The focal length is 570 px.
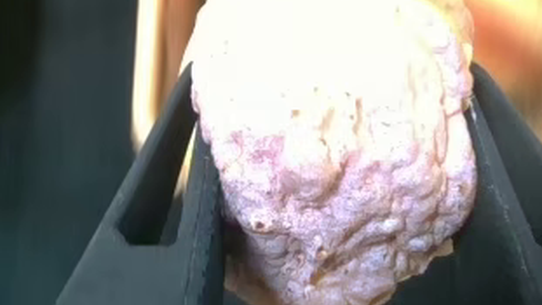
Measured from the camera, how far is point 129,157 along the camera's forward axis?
264 mm

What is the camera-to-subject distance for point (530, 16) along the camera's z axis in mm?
188

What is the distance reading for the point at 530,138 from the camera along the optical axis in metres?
0.094

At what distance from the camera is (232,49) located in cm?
9.1

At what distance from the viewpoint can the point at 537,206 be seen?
0.297 feet

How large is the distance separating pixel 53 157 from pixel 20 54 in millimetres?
50

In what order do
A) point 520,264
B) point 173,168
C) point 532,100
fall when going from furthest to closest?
point 532,100, point 173,168, point 520,264

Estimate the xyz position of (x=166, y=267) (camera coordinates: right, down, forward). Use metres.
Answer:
(-0.014, 0.015, 0.077)

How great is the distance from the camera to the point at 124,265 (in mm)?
78

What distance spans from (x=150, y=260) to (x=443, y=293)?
213 millimetres

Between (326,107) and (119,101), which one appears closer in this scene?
(326,107)

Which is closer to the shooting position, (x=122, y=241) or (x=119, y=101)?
(x=122, y=241)

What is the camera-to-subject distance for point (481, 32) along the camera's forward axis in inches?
7.31

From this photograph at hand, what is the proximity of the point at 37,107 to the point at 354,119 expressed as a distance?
0.713 feet

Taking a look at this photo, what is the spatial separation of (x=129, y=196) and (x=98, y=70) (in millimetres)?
189

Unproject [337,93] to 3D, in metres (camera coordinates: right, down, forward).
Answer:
(0.010, -0.009, 0.084)

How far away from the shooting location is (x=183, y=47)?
0.216 metres

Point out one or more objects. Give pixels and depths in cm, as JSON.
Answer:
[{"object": "crusty bread roll", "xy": [330, 124], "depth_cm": 8.3}]
